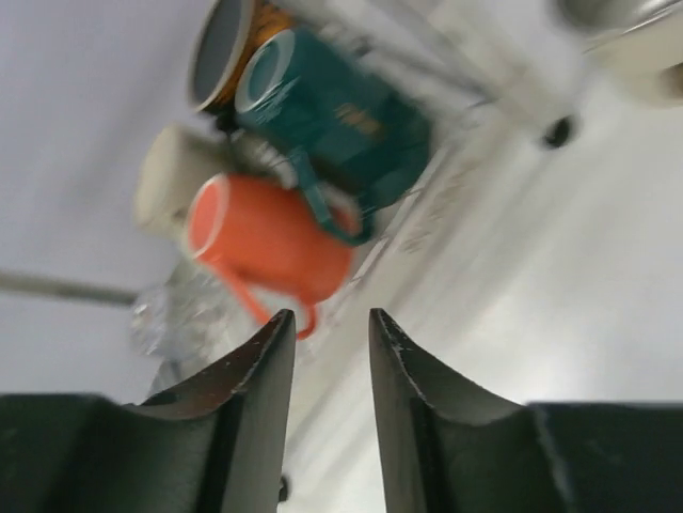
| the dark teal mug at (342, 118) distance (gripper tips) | 14.0cm |
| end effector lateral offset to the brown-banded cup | left 6.8cm |
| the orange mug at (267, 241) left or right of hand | left |
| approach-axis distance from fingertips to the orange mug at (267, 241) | 11.0cm |
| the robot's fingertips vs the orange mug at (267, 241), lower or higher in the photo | lower |
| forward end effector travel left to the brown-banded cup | 19.8cm |
